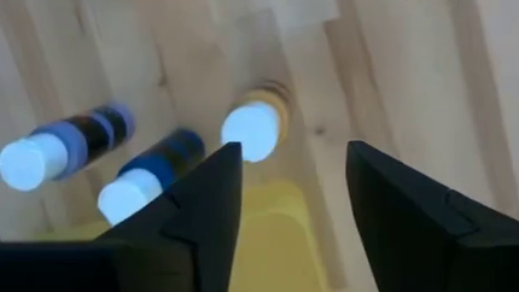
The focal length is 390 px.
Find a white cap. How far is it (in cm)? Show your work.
Location: (33, 158)
Opposite edges: (22, 138), (43, 182)
Size in pixels = √((43 - 22)² + (182 - 138)²) = 49 px
True size ≈ 2.6 cm
Distance from the camera = focal length × true size / size in pixels = 390 × 2.6 / 49 = 20.7 cm
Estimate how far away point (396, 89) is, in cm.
27.0
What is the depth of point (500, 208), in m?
0.27
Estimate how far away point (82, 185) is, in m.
0.31
